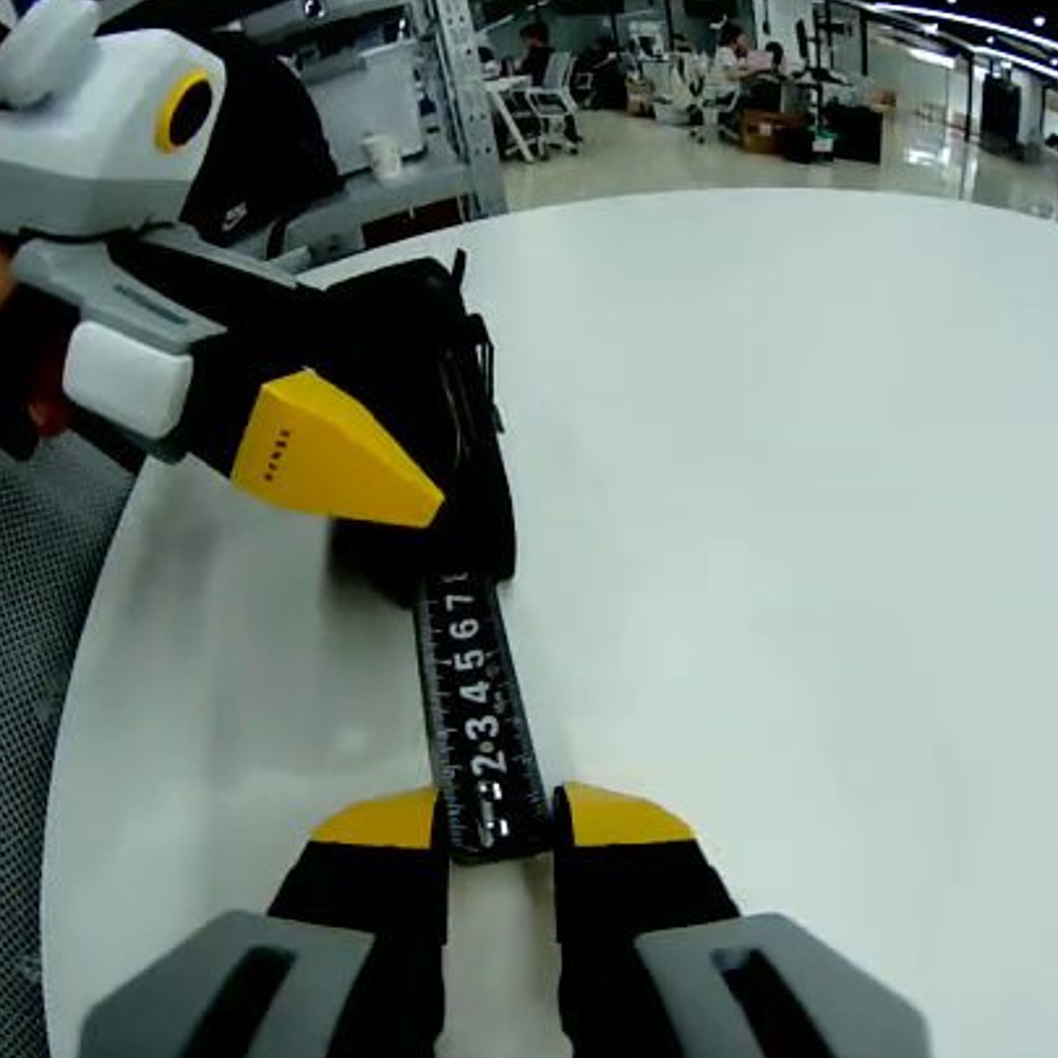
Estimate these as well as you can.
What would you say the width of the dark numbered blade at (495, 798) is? 2.4 centimetres
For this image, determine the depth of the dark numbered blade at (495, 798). 11.3 centimetres
